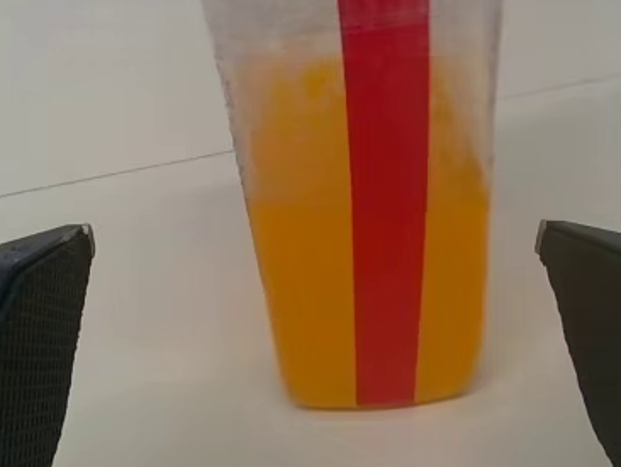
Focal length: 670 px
> which one is more distant the bottle seen at (x=357, y=99) or pixel (x=5, y=289)
the bottle seen at (x=357, y=99)
> Estimate the camera's range to pixel (x=365, y=442). Report lengths in cm. Round it. Say it as you would aloud.
fourteen centimetres
> what depth is pixel (x=419, y=58) at
Report lengths in cm. Round it. Say it as you would aloud.
eleven centimetres
> Which is the closer of the two, pixel (x=326, y=455) or pixel (x=319, y=223)?
pixel (x=319, y=223)
> What distance is there between pixel (x=5, y=289) and the bottle seen at (x=357, y=99) (cm)? Round it. Say it as you would aloud.
six centimetres
> Report the depth value at pixel (x=462, y=355). Report lengths in cm. Round it. Say it as you would aloud.
fourteen centimetres
